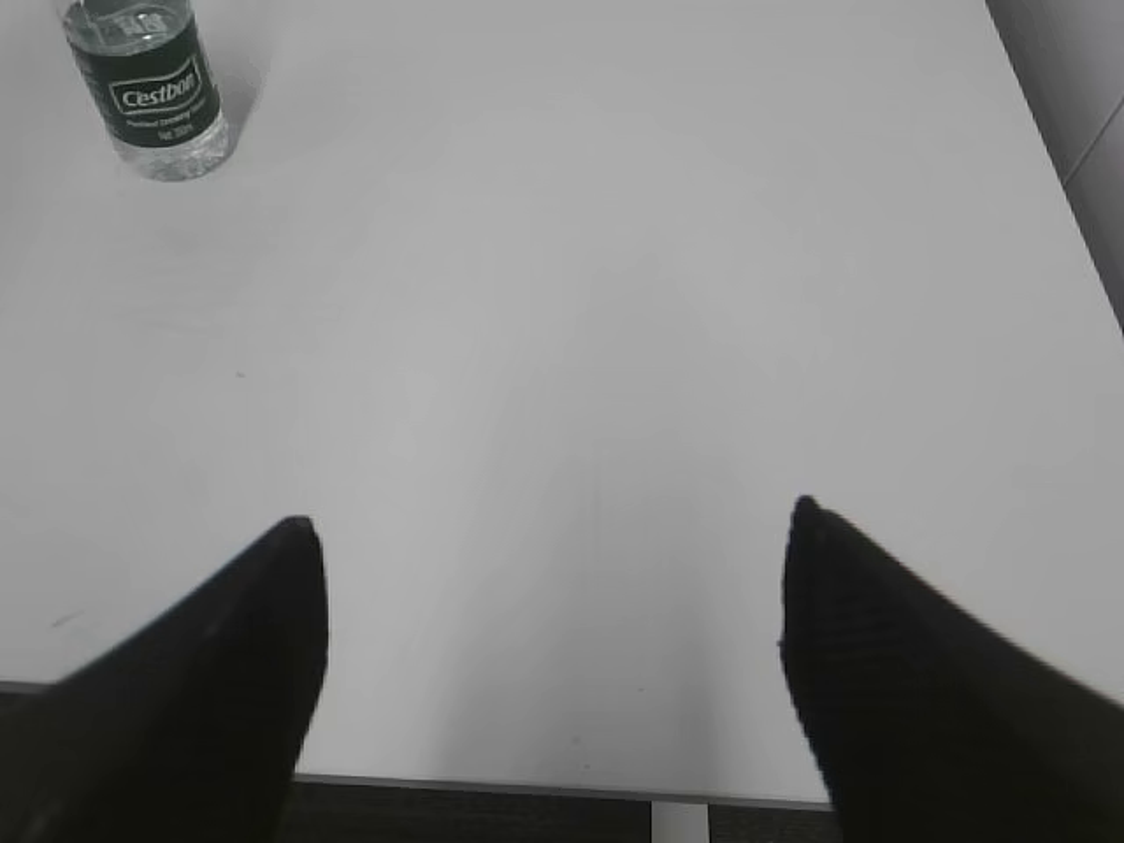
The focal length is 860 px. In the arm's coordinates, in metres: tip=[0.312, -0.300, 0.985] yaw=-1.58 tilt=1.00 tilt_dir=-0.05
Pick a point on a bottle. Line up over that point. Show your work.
Bottle: at (144, 83)
Going straight down, the gripper lands at: (505, 795)
Gap right in the picture: about -0.174 m
Gap up in the picture: about 0.295 m
Picture right, in the arm's axes = (cos(yaw), sin(yaw)) = (cos(-1.58), sin(-1.58)) = (-0.009, -1.000)
Picture up, in the arm's axes = (-sin(yaw), cos(yaw)) = (1.000, -0.009)
Move = gap right * picture right + gap up * picture up = -0.174 * (-0.009, -1.000) + 0.295 * (1.000, -0.009) = (0.297, 0.171) m
Target = tip + move = (0.312, -0.300) + (0.297, 0.171) = (0.609, -0.129) m
Length of the move = sqrt(0.297^2 + 0.171^2) = 0.343 m
Lined up before moving (within 0.02 m)? 0.343 >= 0.02, so no
